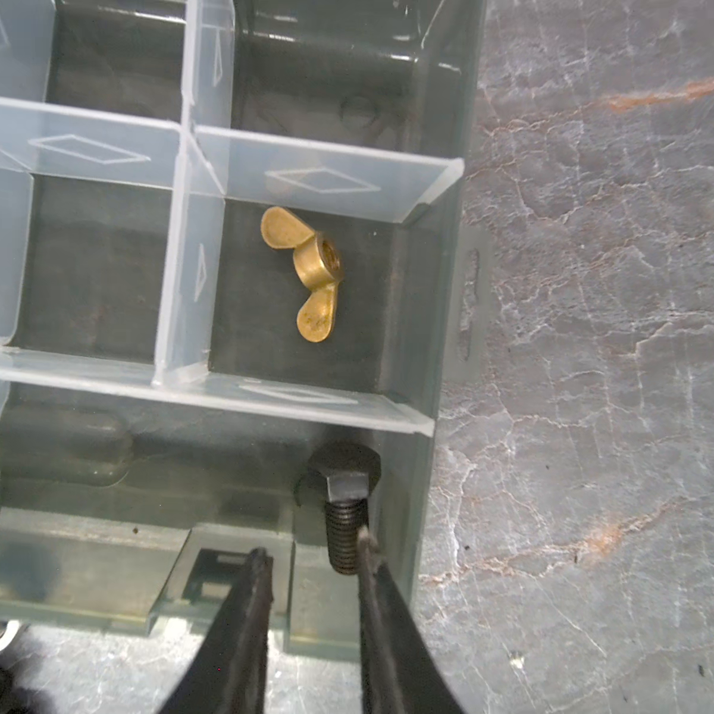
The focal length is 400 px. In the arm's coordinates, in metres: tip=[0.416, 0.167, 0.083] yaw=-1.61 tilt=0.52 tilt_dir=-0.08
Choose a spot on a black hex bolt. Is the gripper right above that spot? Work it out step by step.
Black hex bolt: at (344, 494)
Where the gripper would land: (313, 496)
Error right in the image: about 0.010 m
Error up in the image: about 0.007 m
Image right, in the arm's axes = (cos(yaw), sin(yaw)) = (cos(-1.61), sin(-1.61)) = (-0.039, -0.999)
Image up, in the arm's axes = (-sin(yaw), cos(yaw)) = (0.999, -0.039)
Move = error right * image right + error up * image up = 0.010 * (-0.039, -0.999) + 0.007 * (0.999, -0.039) = (0.007, -0.010) m
Target = tip + move = (0.416, 0.167) + (0.007, -0.010) = (0.423, 0.157) m
Distance to move = sqrt(0.007^2 + (-0.010)^2) = 0.012 m
Lined up (within 0.02 m)? 0.012 < 0.02, so yes
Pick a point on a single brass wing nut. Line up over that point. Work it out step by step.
Single brass wing nut: at (307, 272)
Where the gripper would land: (313, 496)
Error right in the image: about -0.003 m
Error up in the image: about 0.079 m
Image right, in the arm's axes = (cos(yaw), sin(yaw)) = (cos(-1.61), sin(-1.61)) = (-0.039, -0.999)
Image up, in the arm's axes = (-sin(yaw), cos(yaw)) = (0.999, -0.039)
Move = error right * image right + error up * image up = -0.003 * (-0.039, -0.999) + 0.079 * (0.999, -0.039) = (0.079, 0.000) m
Target = tip + move = (0.416, 0.167) + (0.079, 0.000) = (0.495, 0.167) m
Distance to move = sqrt(0.079^2 + 0.000^2) = 0.079 m
Lined up already (within 0.02 m)? 0.079 >= 0.02, so no
